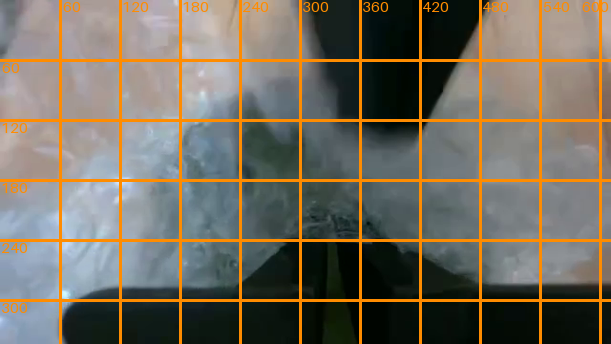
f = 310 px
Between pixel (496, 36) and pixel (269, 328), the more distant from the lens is pixel (496, 36).
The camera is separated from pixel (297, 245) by 7.6 cm.
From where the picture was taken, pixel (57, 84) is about 17.6 cm away.
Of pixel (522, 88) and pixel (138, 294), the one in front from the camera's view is pixel (138, 294).
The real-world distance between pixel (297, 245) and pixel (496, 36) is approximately 24.3 cm.
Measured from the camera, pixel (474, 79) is 21.4 cm away.
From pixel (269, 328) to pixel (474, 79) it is 23.2 cm.
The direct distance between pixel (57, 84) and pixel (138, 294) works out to 19.9 cm.
